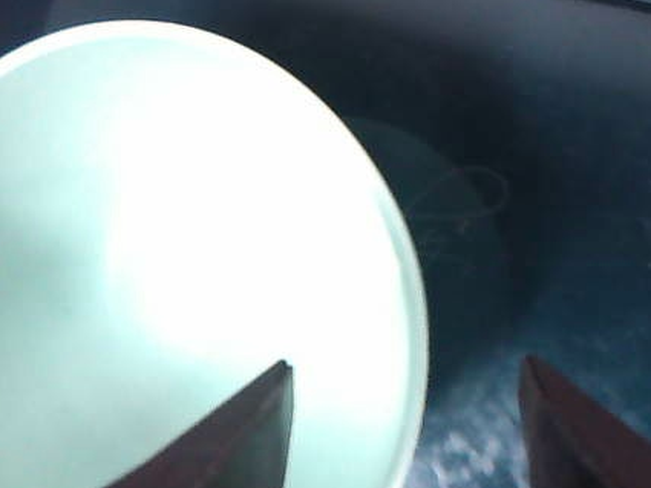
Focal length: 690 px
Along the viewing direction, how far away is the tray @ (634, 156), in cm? 15.1 cm
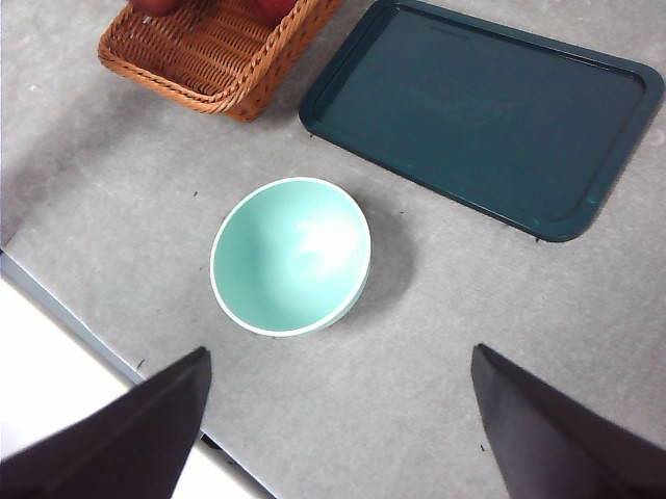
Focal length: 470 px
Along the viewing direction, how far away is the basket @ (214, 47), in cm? 49.5 cm
